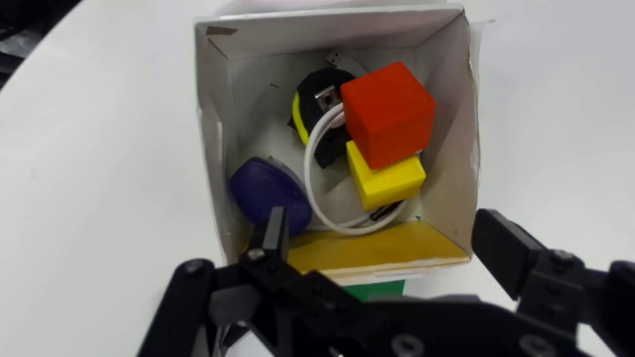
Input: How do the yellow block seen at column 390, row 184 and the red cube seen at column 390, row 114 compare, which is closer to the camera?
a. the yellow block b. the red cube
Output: b. the red cube
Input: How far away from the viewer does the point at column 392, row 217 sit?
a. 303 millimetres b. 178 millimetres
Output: a. 303 millimetres
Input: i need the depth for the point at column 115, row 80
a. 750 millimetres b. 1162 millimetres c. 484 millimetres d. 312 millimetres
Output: d. 312 millimetres
